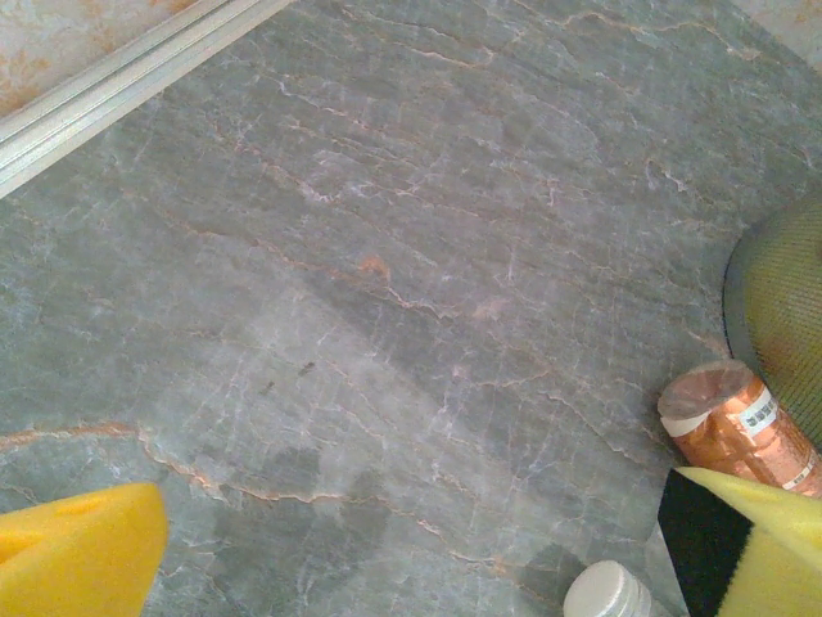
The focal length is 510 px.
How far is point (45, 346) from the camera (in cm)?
25.4
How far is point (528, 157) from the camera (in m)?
0.355
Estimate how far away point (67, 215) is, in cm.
27.6
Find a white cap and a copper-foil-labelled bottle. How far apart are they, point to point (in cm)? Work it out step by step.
White cap: pixel (606, 590), depth: about 24.2 cm
Copper-foil-labelled bottle: pixel (723, 418), depth: about 25.8 cm
Gap across the image: about 10.4 cm
Depth gap = 25.8 - 24.2 = 1.6 cm
Distance = sqrt(gap across the image^2 + depth gap^2) = sqrt(10.4^2 + 1.6^2) = 10.5 cm
